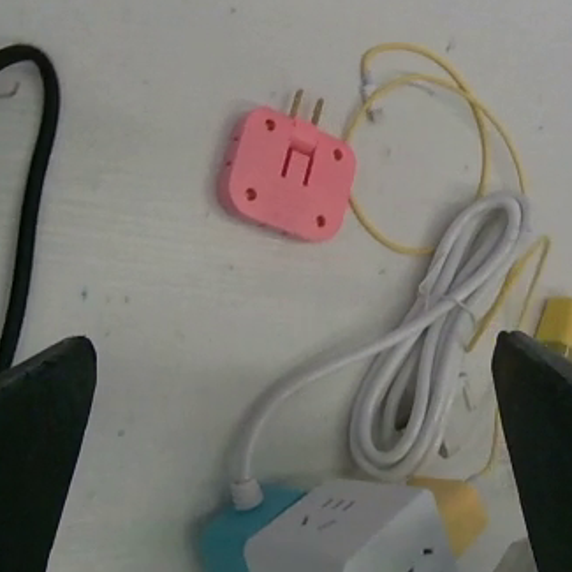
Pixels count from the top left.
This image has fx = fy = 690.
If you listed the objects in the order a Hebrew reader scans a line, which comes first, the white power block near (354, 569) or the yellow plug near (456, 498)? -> The yellow plug
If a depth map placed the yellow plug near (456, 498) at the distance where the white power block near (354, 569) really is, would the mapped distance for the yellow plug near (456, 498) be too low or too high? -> Too low
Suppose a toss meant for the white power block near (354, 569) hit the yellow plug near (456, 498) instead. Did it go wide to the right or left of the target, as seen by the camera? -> Right
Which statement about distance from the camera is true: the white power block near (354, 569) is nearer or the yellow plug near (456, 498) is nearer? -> The white power block is nearer
